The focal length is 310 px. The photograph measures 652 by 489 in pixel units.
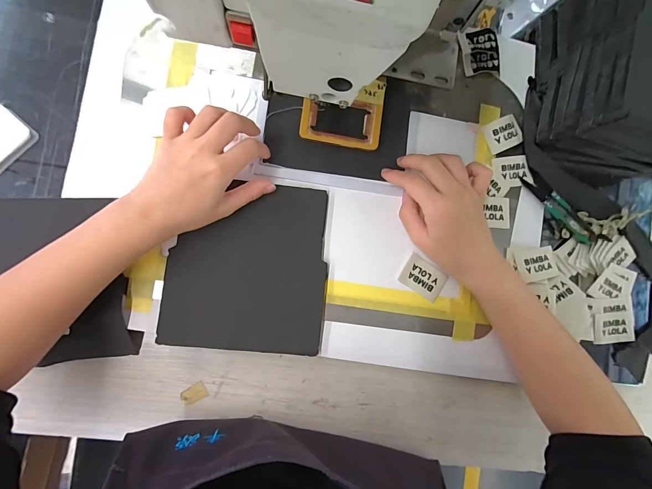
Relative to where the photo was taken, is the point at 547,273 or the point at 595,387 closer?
the point at 595,387

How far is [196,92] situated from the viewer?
0.32 meters

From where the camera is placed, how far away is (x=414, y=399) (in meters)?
0.35

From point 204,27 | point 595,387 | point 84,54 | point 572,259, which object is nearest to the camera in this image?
point 204,27

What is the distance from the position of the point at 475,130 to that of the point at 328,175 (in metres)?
0.18

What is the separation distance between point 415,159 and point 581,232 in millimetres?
215

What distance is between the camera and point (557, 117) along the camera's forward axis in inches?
12.64

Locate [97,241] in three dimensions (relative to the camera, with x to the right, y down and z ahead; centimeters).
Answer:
(-18.0, -0.2, 24.6)

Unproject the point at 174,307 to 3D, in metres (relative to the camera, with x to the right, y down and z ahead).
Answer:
(-0.148, 0.061, 0.305)

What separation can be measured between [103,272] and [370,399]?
287mm

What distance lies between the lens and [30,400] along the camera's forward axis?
0.30 meters

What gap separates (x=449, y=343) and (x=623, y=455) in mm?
157

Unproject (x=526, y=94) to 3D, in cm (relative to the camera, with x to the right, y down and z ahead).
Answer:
(23.2, -17.3, 36.0)

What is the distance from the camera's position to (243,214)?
1.018 ft

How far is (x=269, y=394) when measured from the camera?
13.08 inches

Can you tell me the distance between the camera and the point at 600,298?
1.174 ft

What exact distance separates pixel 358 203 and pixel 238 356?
20.5cm

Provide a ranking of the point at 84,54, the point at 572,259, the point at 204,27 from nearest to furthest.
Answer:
the point at 204,27, the point at 84,54, the point at 572,259

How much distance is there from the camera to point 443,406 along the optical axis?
35.5cm

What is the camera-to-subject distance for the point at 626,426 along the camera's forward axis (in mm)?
278

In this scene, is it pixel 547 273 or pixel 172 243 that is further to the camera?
pixel 547 273

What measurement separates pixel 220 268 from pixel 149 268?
68mm

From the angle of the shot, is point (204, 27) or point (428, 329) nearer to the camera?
point (204, 27)
